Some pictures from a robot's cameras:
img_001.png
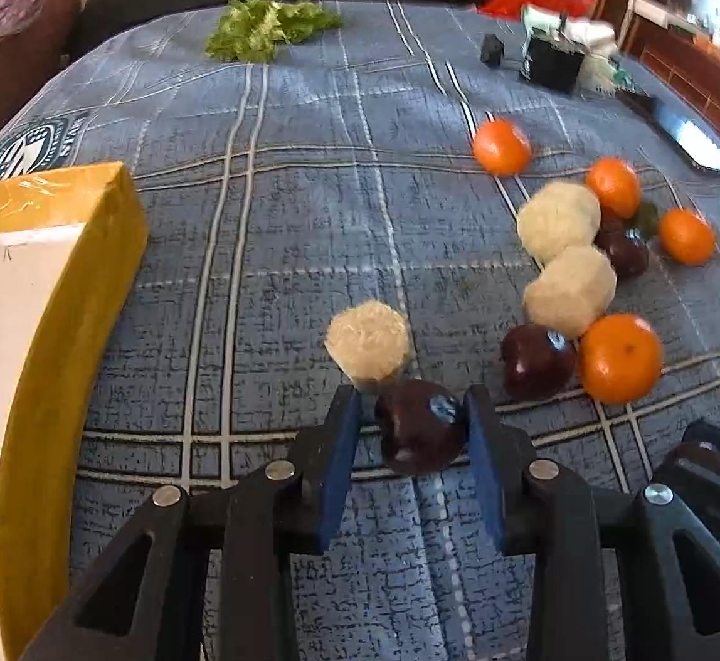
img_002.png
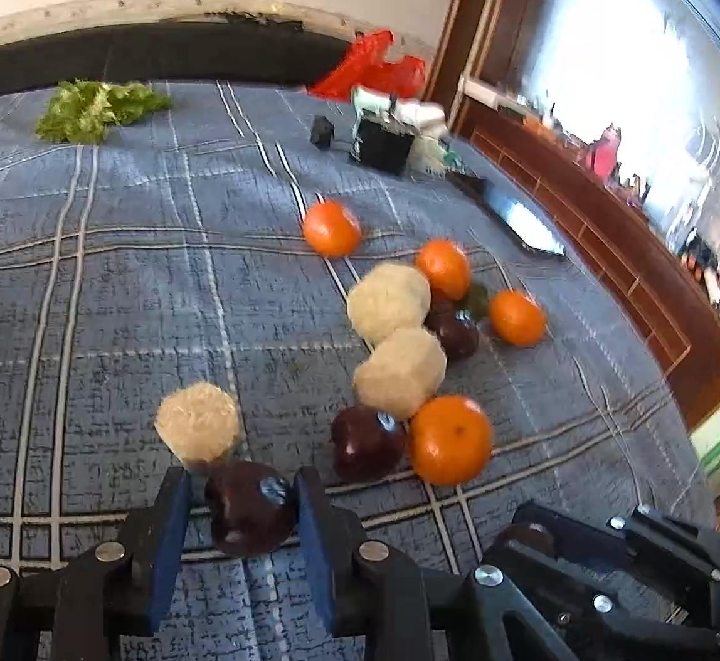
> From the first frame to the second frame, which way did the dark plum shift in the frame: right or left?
left
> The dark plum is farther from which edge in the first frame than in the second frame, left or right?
left
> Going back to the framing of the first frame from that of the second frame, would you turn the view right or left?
left
